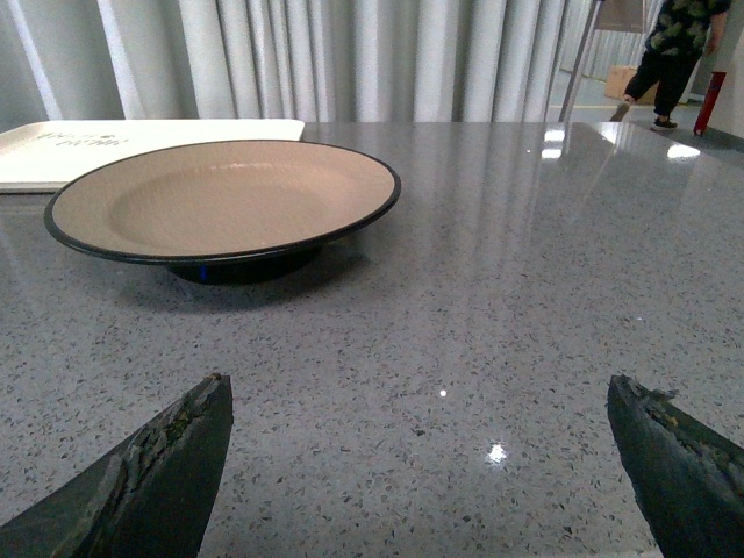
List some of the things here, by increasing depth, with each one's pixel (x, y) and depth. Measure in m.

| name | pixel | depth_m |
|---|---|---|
| brown oval plate | [213, 202] | 0.364 |
| white rectangular board | [38, 157] | 0.534 |

